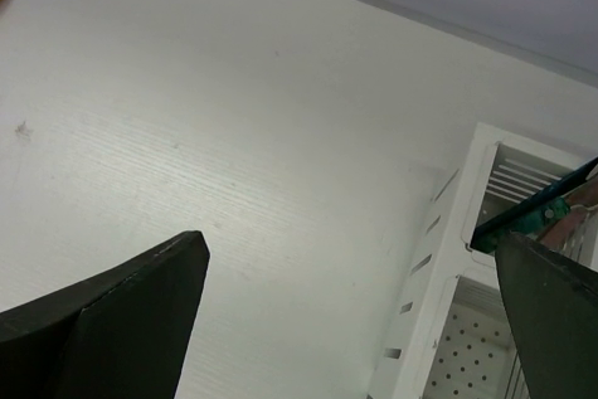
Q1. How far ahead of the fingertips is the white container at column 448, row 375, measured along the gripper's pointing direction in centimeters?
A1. 4.8

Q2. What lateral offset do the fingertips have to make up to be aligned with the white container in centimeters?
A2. right 7.6

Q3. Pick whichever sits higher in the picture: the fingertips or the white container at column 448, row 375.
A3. the fingertips

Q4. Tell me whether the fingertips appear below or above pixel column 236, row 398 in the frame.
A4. above

